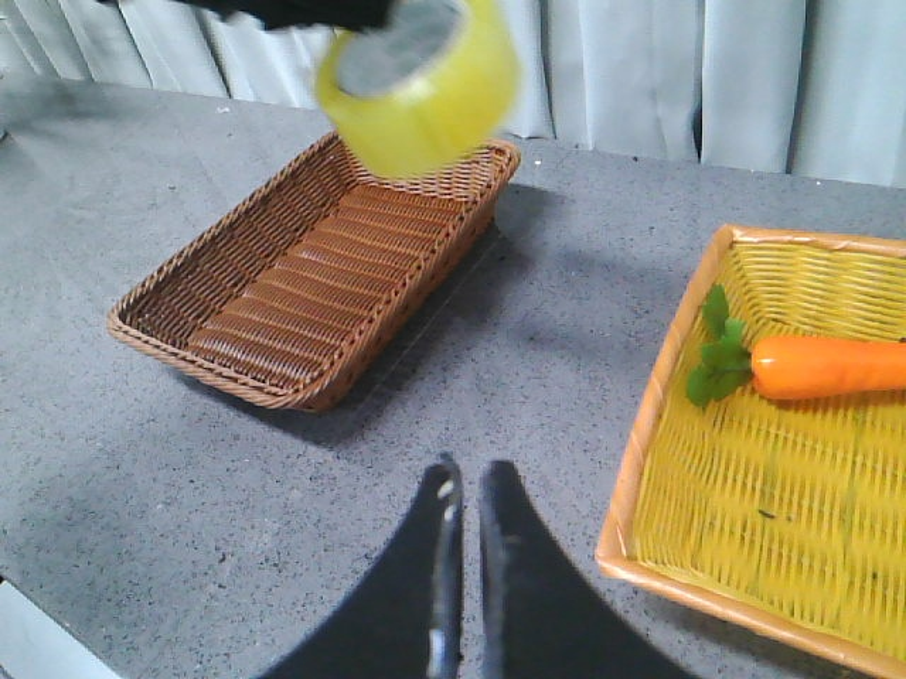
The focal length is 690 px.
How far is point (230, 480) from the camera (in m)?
0.518
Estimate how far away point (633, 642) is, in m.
0.066
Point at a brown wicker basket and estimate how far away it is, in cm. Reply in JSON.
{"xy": [278, 304], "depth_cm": 63.7}
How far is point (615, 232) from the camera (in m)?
0.627
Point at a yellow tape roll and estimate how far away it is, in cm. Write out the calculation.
Position in the image: (406, 130)
Endpoints: (333, 120), (515, 58)
Span in the image = sqrt((515 - 333)^2 + (120 - 58)^2) = 192 px
Actual span: about 8.7 cm
Distance from the camera = focal length * actual span / span in the image = 690 * 8.7 / 192 = 31.3 cm
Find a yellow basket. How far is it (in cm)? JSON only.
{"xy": [756, 512], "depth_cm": 40.3}
